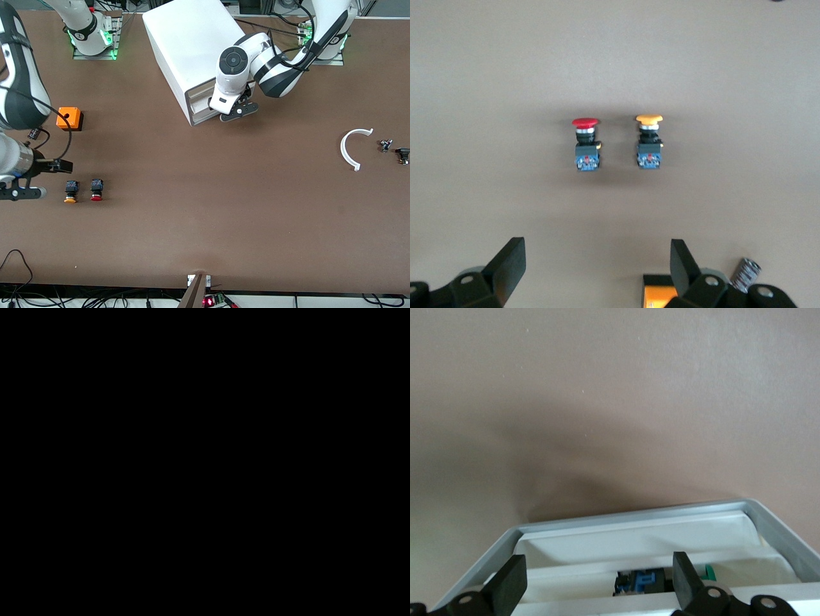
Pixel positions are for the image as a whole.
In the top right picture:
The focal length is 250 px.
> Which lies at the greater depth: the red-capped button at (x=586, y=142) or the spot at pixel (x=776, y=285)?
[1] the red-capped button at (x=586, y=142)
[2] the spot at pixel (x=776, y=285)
2
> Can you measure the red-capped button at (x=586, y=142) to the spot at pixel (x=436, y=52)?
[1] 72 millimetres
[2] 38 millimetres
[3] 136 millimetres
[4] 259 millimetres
4
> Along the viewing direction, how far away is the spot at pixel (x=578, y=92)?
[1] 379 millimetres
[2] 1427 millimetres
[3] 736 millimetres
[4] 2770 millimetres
1
